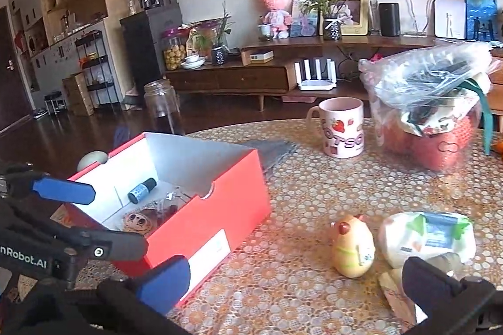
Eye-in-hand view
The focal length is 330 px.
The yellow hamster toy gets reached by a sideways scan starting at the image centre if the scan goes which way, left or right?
Right
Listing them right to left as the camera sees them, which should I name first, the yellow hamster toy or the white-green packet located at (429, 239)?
The white-green packet
